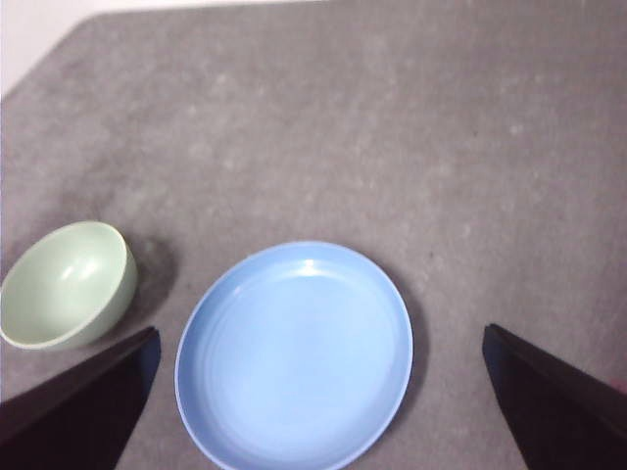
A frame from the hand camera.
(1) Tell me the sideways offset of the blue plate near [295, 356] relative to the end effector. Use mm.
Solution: 23 millimeters left
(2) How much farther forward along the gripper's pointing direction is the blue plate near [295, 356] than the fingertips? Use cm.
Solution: Roughly 21.3 centimeters
